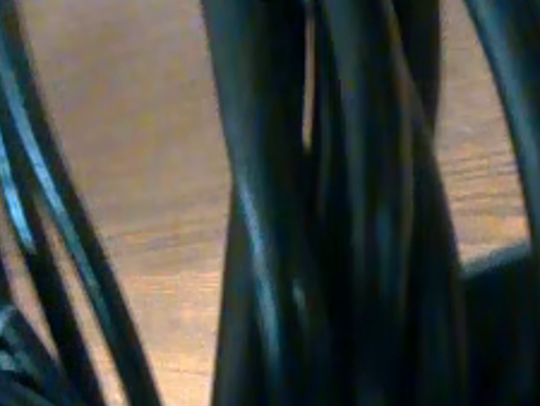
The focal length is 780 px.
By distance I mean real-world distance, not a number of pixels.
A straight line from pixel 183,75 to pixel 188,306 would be 0.145 metres long.
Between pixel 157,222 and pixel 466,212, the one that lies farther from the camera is pixel 157,222.
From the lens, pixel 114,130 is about 0.547 metres away.
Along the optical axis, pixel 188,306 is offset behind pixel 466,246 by 0.129 metres.
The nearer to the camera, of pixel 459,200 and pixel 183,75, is pixel 459,200.
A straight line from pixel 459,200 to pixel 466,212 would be 0.007 metres long.
